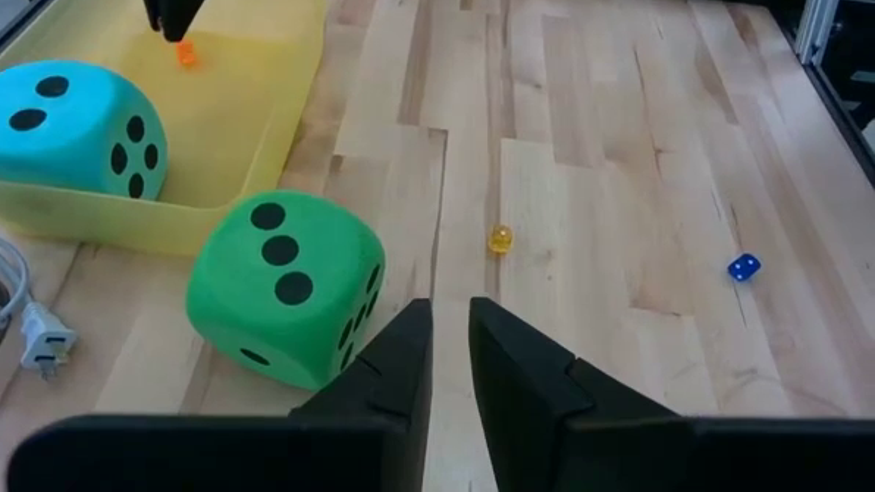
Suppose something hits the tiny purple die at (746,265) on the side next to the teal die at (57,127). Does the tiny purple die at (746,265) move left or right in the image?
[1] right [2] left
[1] right
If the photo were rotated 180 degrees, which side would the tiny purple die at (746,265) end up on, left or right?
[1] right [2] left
[2] left
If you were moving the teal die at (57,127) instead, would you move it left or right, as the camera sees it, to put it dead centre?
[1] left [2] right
[2] right
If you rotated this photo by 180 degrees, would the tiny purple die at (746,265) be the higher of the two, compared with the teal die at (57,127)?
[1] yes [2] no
[1] yes
